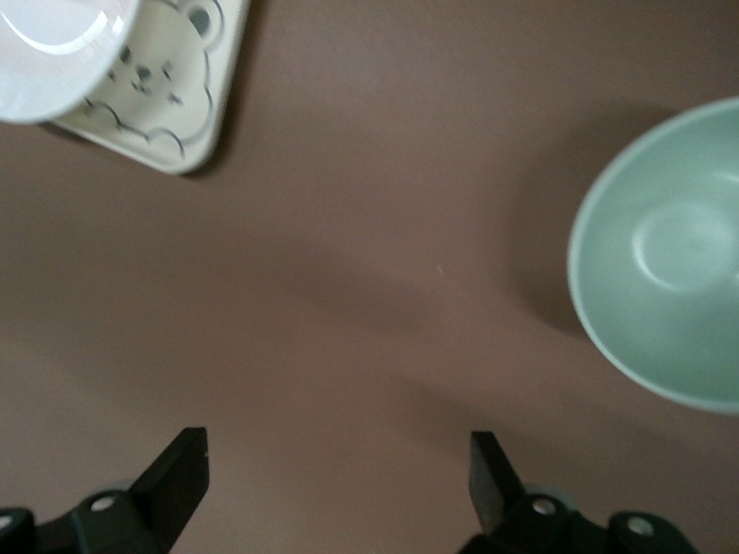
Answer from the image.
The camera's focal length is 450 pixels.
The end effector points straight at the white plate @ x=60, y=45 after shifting twenty-one centimetres to the left and twenty-one centimetres up.
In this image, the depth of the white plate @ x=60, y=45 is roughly thirty-one centimetres.
